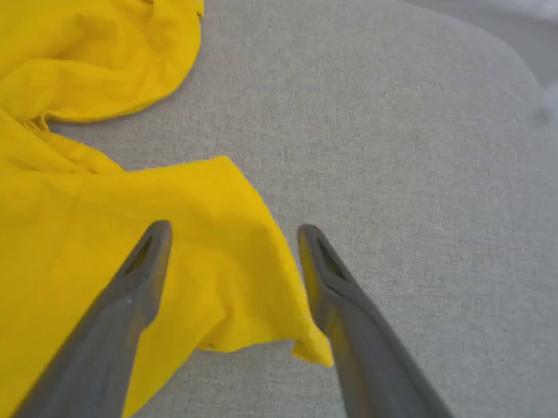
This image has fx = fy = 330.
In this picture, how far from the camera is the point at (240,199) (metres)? 0.150
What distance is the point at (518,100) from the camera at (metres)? 0.297
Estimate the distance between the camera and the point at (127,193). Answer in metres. 0.143
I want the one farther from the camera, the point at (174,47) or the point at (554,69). point at (554,69)
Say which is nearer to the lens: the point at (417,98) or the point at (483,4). point at (417,98)
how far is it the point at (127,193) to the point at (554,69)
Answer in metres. 1.101
